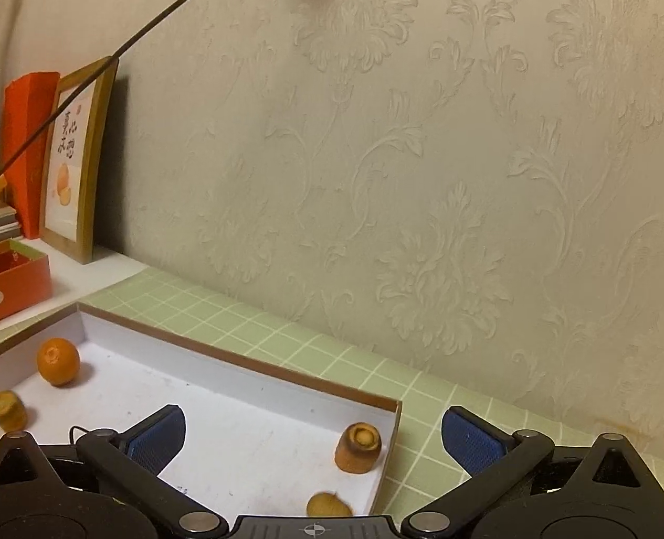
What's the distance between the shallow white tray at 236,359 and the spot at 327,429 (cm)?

Straight line: 9.1 centimetres.

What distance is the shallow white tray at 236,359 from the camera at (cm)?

I'd say 29.9 centimetres.

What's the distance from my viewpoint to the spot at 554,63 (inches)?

10.7 inches, roughly.

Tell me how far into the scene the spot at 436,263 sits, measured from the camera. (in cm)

Somewhere near 37.5 centimetres.

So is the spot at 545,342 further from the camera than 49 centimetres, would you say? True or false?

false

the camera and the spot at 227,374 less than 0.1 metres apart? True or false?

false

